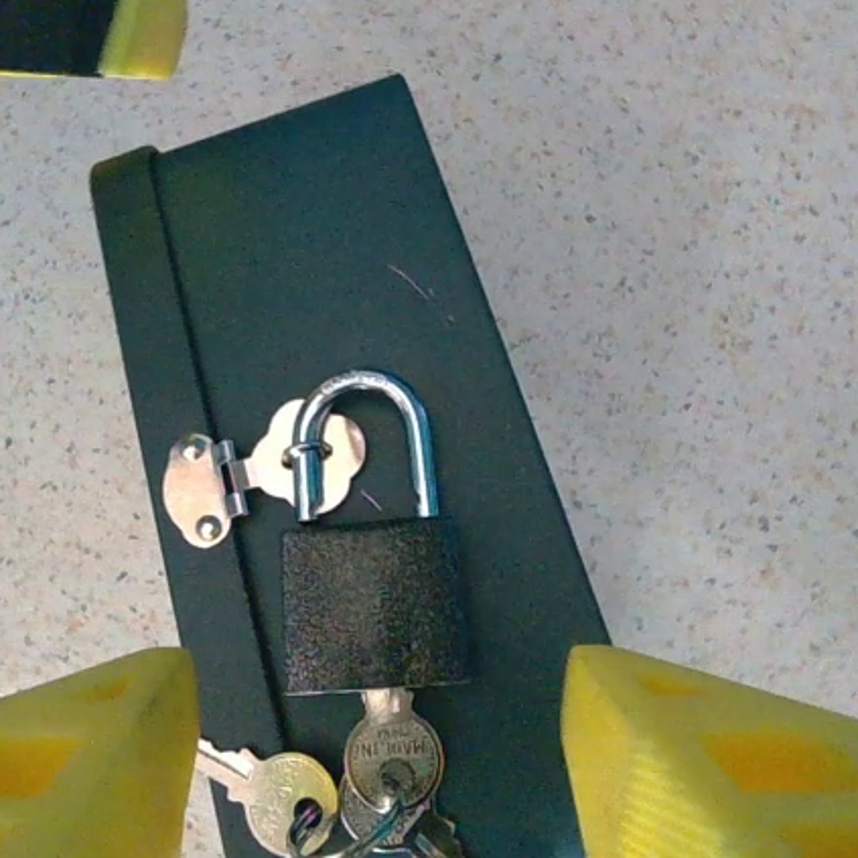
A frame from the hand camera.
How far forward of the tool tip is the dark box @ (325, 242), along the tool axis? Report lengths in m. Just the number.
0.103
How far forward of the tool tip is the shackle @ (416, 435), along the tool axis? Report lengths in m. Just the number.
0.067
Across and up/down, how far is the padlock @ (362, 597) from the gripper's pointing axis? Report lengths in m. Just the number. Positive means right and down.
(-0.003, 0.022)
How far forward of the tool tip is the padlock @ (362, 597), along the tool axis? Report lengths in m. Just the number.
0.041
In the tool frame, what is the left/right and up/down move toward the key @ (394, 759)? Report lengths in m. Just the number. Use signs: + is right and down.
(0.003, 0.045)
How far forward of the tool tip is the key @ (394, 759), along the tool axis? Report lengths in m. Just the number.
0.026
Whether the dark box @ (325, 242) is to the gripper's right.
no
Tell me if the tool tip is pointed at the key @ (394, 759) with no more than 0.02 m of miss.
no
